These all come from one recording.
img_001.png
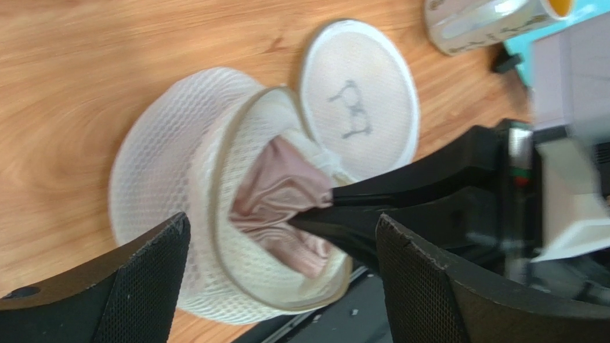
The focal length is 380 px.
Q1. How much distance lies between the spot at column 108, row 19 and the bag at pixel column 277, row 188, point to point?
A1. 16.3 centimeters.

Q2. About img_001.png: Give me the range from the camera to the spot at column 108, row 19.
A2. 24.2 centimeters.

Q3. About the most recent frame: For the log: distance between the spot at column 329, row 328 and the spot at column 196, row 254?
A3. 19.2 centimeters.

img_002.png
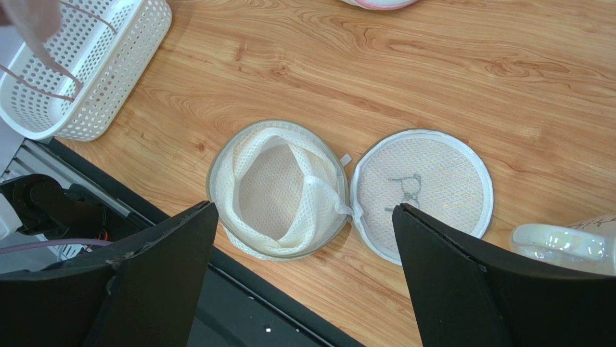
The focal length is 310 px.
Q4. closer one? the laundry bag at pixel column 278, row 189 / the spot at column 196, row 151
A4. The laundry bag at pixel column 278, row 189.

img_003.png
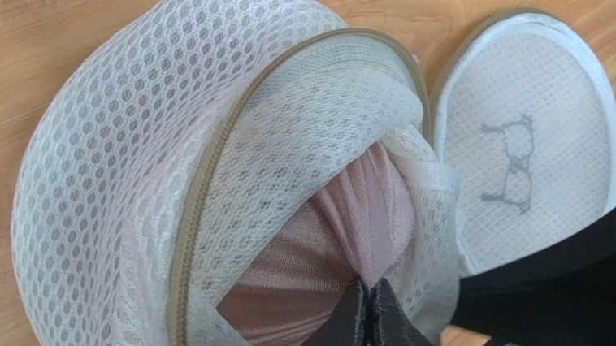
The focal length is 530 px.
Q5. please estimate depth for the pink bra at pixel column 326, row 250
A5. 13.7 centimeters.

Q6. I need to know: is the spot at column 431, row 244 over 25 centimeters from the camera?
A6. No.

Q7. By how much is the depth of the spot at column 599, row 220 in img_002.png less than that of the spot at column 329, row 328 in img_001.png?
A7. 9.6 centimeters.

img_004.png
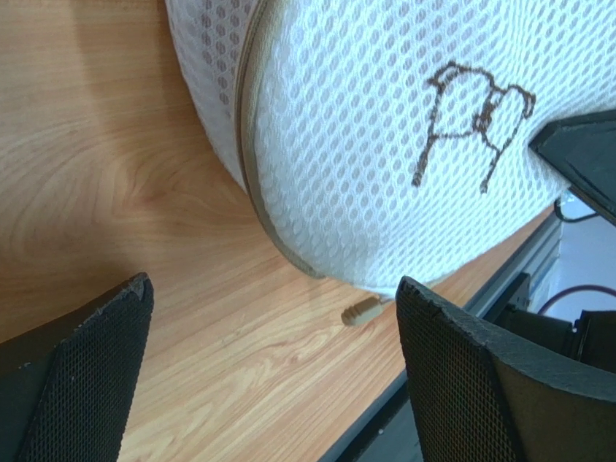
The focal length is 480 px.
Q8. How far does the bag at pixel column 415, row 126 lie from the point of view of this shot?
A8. 14.4 centimeters.

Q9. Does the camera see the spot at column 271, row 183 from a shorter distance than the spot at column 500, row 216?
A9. Yes.

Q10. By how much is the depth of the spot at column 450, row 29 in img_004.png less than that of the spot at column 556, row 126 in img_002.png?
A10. 20.3 centimeters.

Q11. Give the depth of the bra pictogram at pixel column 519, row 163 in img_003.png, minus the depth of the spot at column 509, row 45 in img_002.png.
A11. -8.7 centimeters.

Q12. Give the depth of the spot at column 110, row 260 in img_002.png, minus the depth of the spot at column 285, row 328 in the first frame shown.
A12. -23.6 centimeters.

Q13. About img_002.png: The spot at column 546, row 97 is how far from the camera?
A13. 34.5 centimeters.

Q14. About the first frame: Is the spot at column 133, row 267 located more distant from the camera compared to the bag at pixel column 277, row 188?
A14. No.

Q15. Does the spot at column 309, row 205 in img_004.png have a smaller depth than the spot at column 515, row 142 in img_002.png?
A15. Yes.

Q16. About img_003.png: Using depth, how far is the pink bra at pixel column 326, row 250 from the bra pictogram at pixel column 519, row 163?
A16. 19.0 centimeters.

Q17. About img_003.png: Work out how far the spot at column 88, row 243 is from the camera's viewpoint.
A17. 15.8 centimeters.

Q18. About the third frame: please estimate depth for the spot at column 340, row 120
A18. 14.4 centimeters.

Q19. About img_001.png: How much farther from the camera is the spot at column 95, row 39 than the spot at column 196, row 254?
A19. 4.8 centimeters.

